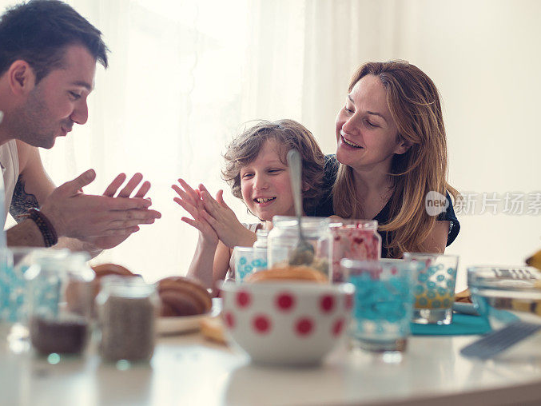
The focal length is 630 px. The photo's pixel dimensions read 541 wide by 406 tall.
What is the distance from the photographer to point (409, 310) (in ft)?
2.44

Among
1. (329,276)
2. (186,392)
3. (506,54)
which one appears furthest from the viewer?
(506,54)

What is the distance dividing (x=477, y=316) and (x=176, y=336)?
1.86 feet

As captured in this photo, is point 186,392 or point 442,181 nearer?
point 186,392

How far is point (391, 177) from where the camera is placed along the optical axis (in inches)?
86.5

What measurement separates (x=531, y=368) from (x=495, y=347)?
0.05 meters

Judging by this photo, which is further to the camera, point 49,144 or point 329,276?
point 49,144

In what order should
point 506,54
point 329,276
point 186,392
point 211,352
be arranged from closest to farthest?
point 186,392
point 211,352
point 329,276
point 506,54

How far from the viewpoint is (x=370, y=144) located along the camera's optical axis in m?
2.03

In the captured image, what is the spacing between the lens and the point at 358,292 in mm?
739

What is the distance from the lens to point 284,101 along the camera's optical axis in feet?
11.8

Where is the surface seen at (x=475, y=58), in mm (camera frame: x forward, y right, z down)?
(3542, 1153, -813)

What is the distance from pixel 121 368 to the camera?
661 millimetres

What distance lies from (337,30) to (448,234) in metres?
1.91

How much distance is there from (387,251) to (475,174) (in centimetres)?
176

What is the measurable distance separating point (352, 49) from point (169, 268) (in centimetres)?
176

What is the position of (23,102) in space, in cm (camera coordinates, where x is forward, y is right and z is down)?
(195, -75, -31)

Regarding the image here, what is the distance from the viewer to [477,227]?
11.4ft

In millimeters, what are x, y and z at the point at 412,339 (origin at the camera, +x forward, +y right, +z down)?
(880, 199, 190)

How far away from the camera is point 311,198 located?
220 centimetres

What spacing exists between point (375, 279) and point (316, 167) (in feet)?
5.04

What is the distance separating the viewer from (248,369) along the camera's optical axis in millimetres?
672
